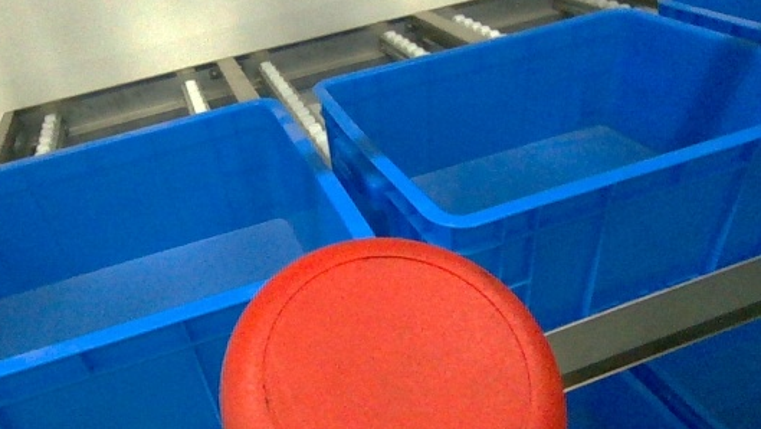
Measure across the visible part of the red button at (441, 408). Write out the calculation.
Physical size: about 3.8 cm
Endpoints: (220, 408), (566, 408)
Apparent size = 566 - 220 = 346 px
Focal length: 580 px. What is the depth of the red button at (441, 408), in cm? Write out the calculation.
Depth = focal length * physical size / apparent size = 580 * 3.8 / 346 = 6.4 cm
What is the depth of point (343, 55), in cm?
127.9
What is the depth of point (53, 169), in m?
0.606
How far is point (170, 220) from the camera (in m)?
0.674
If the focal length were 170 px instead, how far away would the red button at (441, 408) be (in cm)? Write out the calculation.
Depth = focal length * physical size / apparent size = 170 * 3.8 / 346 = 1.9 cm
